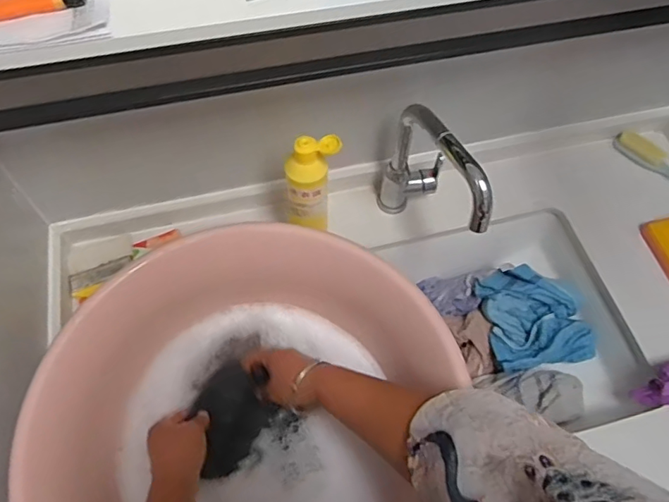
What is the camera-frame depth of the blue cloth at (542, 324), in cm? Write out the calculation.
Opposite edges: (522, 264), (551, 364)
Actual size across the view: about 16.0 cm
Size in the image = sqrt((551 - 522)^2 + (364 - 264)^2) = 104 px
Focal length: about 520 px
Depth = focal length * actual size / size in the image = 520 * 16.0 / 104 = 80.0 cm
